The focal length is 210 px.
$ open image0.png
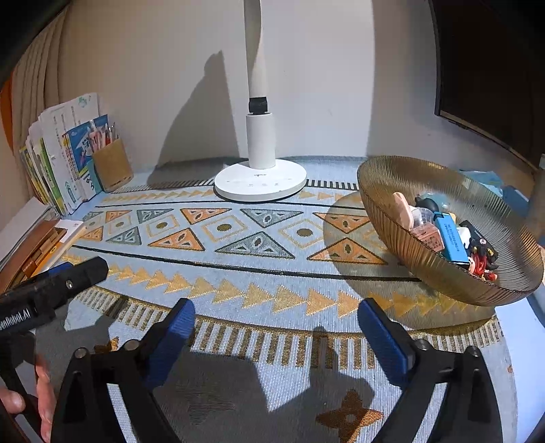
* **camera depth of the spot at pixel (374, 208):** 156 millimetres
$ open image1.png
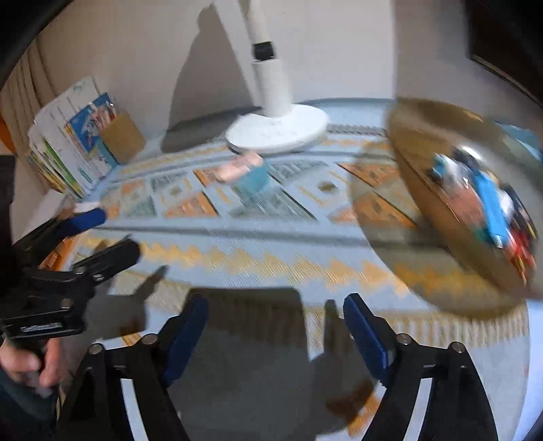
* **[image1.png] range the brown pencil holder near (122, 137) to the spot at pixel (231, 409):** 567 millimetres
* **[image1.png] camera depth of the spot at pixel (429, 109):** 166 millimetres
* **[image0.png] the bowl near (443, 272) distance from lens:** 109 millimetres
